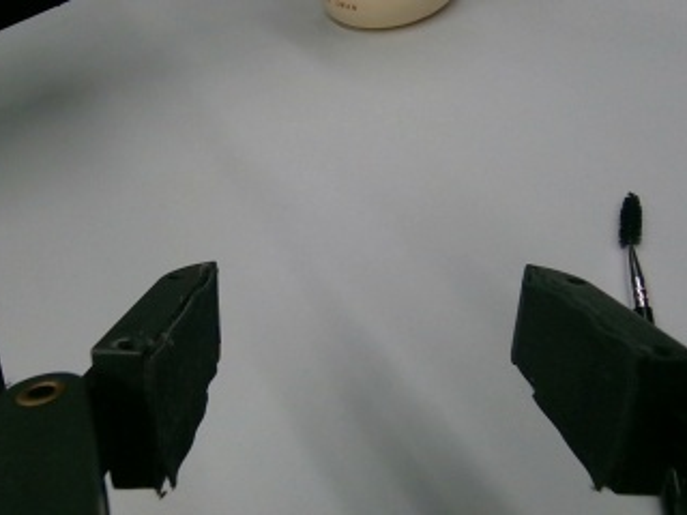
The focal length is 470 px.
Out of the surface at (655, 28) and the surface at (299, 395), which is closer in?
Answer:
The surface at (299, 395)
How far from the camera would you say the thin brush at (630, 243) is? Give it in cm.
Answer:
18.9cm
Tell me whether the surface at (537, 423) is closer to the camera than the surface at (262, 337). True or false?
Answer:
True
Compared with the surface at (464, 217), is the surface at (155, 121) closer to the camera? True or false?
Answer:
False
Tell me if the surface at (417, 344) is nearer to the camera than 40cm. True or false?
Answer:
True
